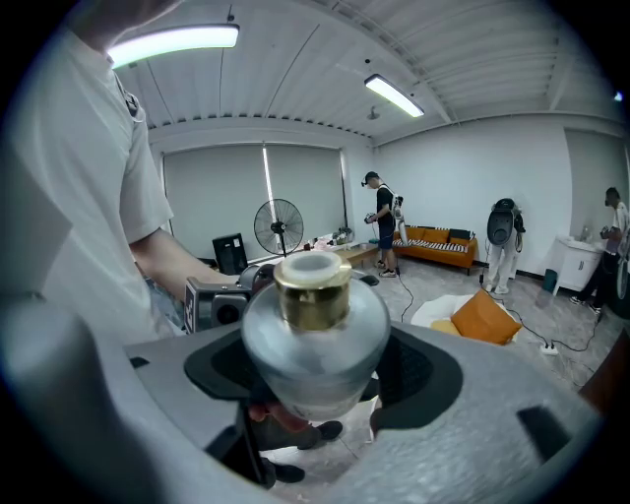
Relative to the camera, point x=427, y=255 sits at a depth of 2.5m.
Along the camera's viewing axis, point x=215, y=166 is 2.1m out.
Point x=191, y=196 lies at roughly 2.0m from the camera.
The 3D distance between point x=262, y=250 and point x=230, y=156 comes to 1.8m.
Point x=262, y=250 is at a depth of 2.8m.
